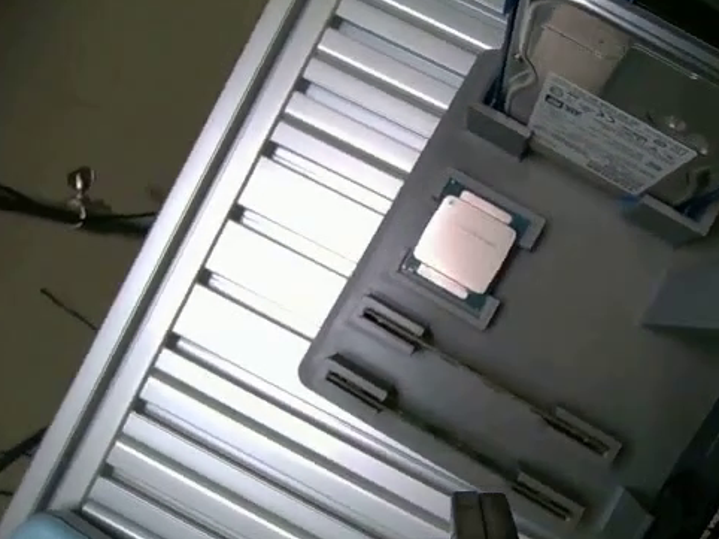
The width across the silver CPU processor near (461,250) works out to 4.2 cm.
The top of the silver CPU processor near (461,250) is 2.4 cm above the work surface.
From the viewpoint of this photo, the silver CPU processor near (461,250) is 29.6 cm away.
